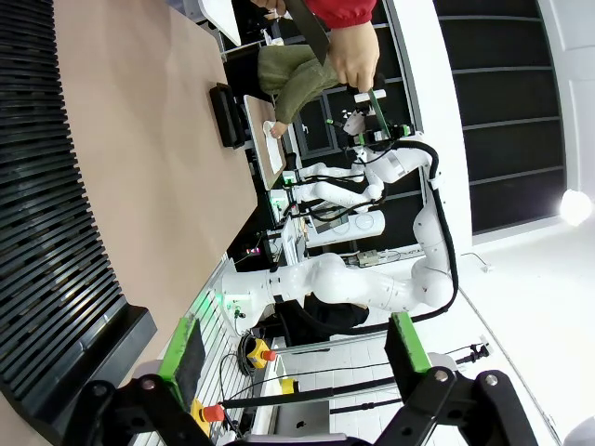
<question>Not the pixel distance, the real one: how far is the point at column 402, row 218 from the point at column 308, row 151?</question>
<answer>Somewhere around 1.771 m.</answer>
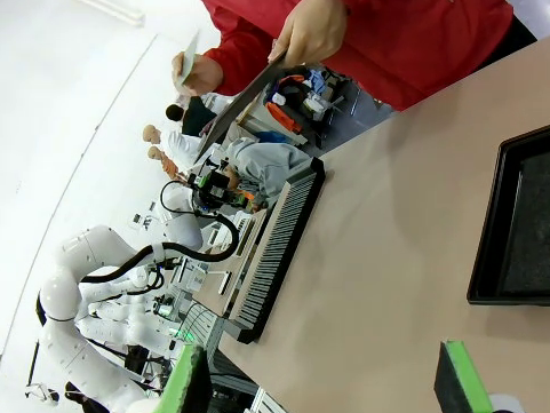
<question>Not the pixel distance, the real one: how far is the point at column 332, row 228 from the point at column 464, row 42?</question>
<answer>Somewhere around 0.442 m.</answer>
